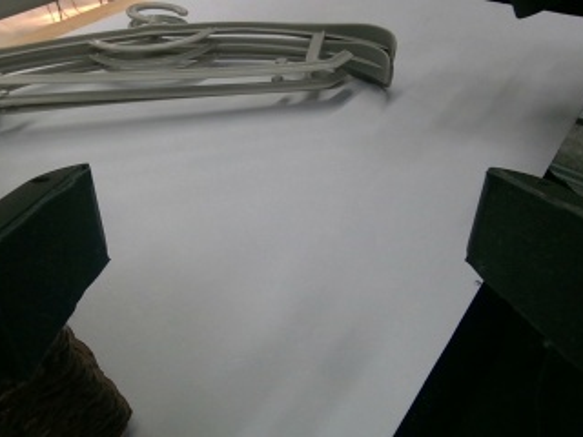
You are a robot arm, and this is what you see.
Of the pair the point at (292, 150) and the point at (86, 419), the one farther out is the point at (292, 150).
The distance from the camera to the point at (119, 385) comes out to 7.2in.
Depth comparison of the point at (272, 128) and the point at (143, 283): the farther is the point at (272, 128).
The point at (529, 110) is at a depth of 13.5in.
The point at (439, 412) appears at a camera distance of 7.3in.
The real-world distance between the point at (292, 150) and the point at (119, 385) is approximately 7.8in.
